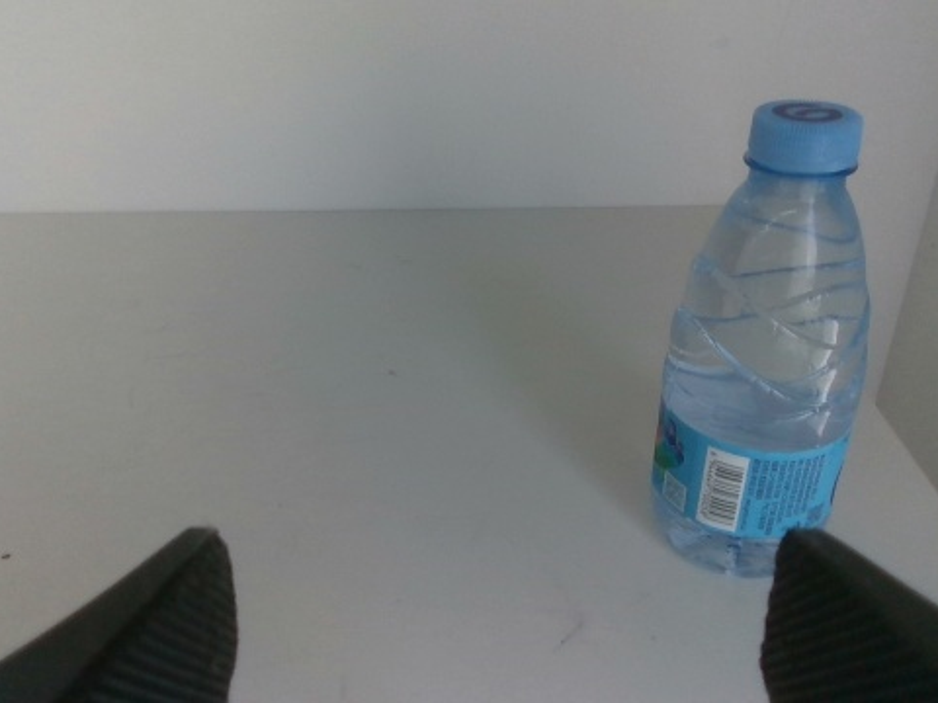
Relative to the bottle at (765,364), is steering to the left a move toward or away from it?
away from
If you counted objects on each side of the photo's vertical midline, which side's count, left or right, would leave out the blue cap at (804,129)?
left
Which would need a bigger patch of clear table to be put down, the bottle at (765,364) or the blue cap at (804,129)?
the bottle
